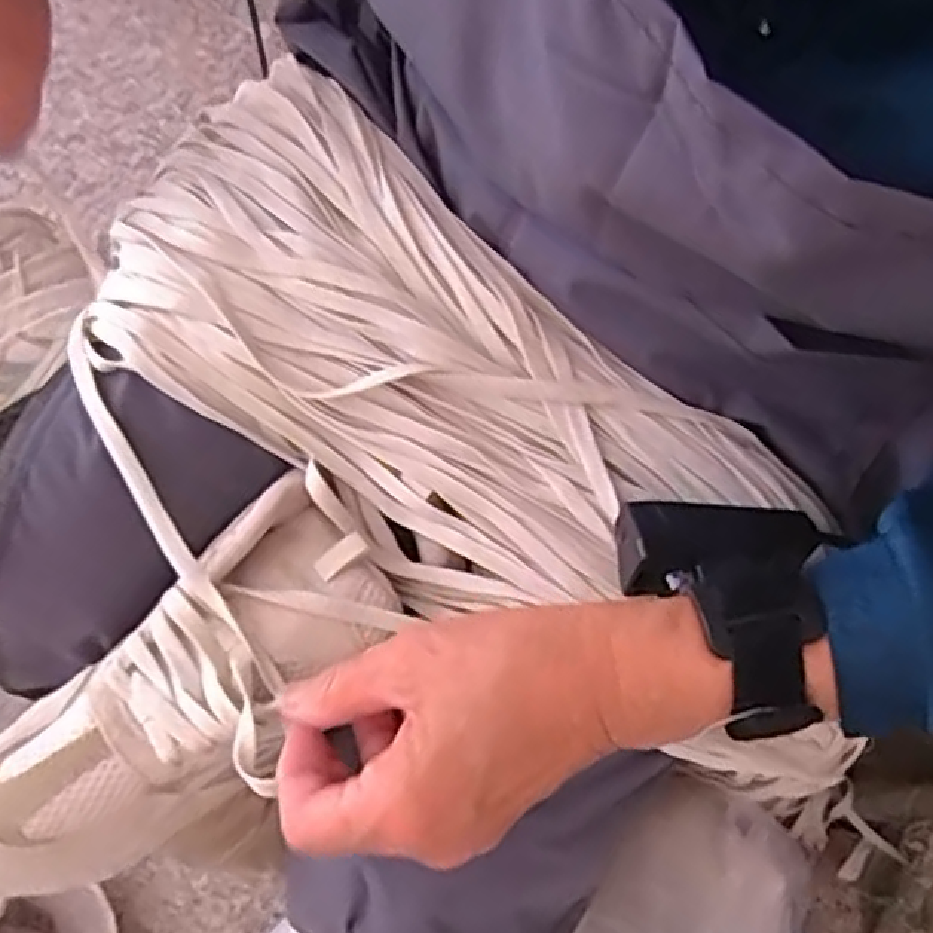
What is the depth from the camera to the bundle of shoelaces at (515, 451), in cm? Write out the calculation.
Edge pixels: (124, 210), (831, 801)
Real size across the line of sight ≈ 40.2 cm
Size in pixels = √((831 - 124)² + (801 - 210)²) = 921 px
Focal length ≈ 880 px
Distance = focal length · real size / size in pixels = 880 · 40.2 / 921 = 38.4 cm
